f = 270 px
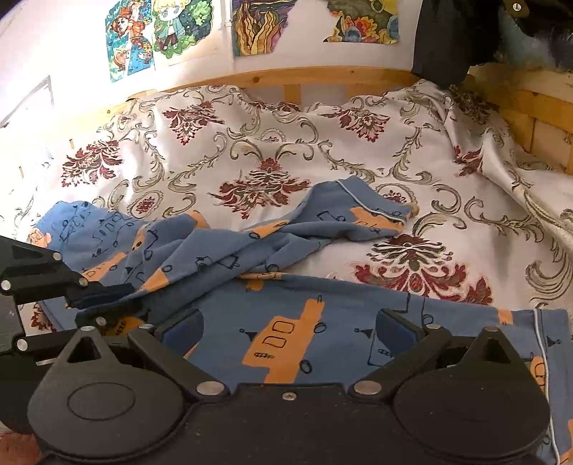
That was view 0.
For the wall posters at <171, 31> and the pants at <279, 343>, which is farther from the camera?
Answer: The wall posters
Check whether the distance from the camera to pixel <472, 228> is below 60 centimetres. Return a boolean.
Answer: True
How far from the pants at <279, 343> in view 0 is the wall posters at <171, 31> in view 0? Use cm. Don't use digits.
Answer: One hundred two centimetres
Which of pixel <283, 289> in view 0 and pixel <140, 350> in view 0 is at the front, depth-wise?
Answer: Pixel <140, 350> in view 0
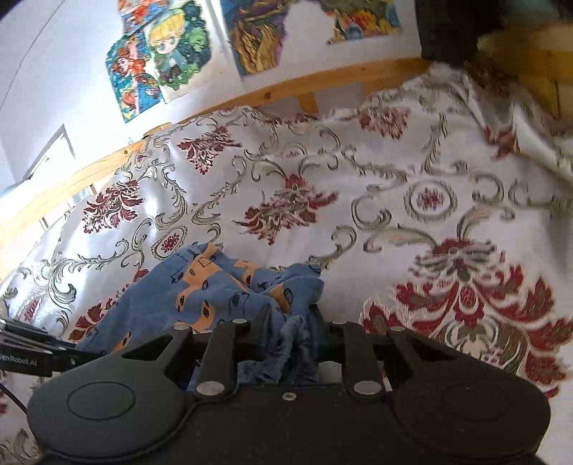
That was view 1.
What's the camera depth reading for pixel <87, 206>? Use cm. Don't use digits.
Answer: Forty-four centimetres
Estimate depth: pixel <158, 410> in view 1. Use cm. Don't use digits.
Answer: Four centimetres
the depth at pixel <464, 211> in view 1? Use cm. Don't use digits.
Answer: Twenty-three centimetres
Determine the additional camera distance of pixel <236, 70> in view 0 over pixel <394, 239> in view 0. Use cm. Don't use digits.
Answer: Forty-six centimetres
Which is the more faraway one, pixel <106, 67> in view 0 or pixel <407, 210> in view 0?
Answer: Pixel <106, 67> in view 0
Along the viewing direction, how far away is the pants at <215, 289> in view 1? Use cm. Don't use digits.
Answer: Eighteen centimetres
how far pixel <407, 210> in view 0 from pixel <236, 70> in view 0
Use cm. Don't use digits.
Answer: Seventy-five centimetres
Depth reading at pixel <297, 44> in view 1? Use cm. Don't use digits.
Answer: Sixty-three centimetres
